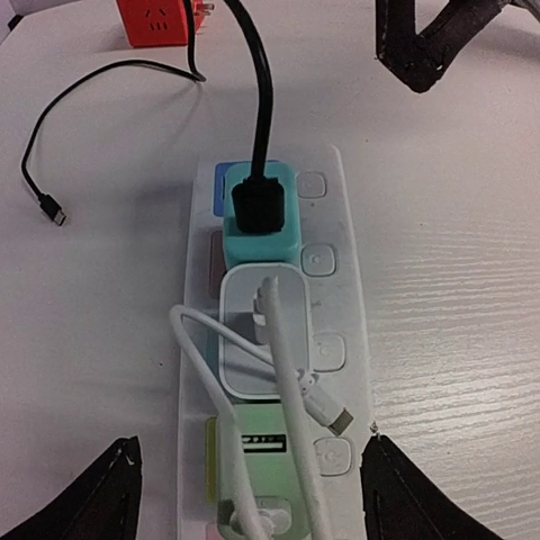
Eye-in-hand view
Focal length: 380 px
Q1. Which way would a fan aimed from the green adapter seen at (261, 450) at the red charger seen at (160, 16) push the air, left or right as seen by the camera?
A1. Left

Q2. Nudge the red charger seen at (160, 16) a little rightward in the picture: are the white adapter seen at (258, 334) and the red charger seen at (160, 16) then closer together or further apart?
A2. Closer together

Q3. If the red charger seen at (160, 16) and the green adapter seen at (261, 450) were slid sideways until both sat on one line of sight from the camera, which would block the view of the other, the green adapter seen at (261, 450) or the red charger seen at (160, 16)?
A3. The green adapter

